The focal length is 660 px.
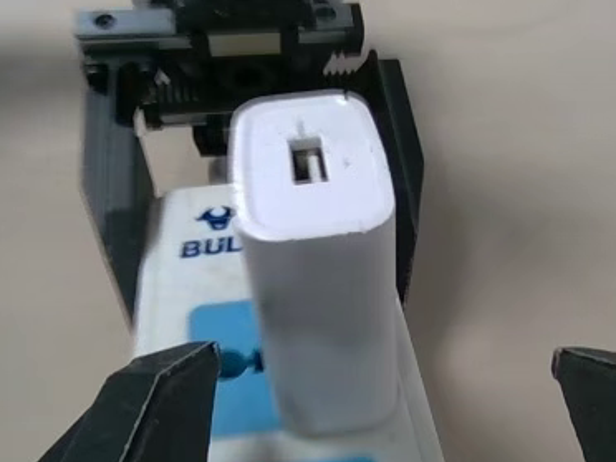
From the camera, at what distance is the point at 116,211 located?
6.22 inches

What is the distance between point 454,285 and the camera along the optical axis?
0.18m

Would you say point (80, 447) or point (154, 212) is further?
point (154, 212)

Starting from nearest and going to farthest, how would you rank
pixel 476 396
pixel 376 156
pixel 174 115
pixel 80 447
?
1. pixel 80 447
2. pixel 376 156
3. pixel 476 396
4. pixel 174 115

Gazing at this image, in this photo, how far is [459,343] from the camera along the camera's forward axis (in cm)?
17.0

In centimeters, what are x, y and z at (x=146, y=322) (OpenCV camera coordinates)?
(-3.5, 2.0, 14.1)

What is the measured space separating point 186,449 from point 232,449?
0.114 ft

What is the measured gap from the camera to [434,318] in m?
0.18

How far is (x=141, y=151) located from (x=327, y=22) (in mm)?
59

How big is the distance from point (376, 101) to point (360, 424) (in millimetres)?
100

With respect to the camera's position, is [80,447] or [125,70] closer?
[80,447]

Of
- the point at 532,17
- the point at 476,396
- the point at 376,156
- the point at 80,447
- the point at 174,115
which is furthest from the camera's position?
the point at 532,17

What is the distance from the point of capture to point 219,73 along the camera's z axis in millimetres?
186

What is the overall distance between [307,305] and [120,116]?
10.0 cm

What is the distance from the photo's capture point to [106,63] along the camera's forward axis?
17.9 cm

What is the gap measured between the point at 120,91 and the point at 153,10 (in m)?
0.02

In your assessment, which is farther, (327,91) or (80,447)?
(327,91)

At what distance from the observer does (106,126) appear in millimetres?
173

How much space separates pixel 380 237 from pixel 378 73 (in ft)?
0.34

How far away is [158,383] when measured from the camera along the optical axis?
0.257ft

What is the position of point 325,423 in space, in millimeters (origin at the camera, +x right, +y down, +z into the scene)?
(3, 34, 115)

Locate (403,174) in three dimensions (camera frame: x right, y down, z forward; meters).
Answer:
(0.025, -0.015, 0.172)

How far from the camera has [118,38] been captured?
17.5 cm
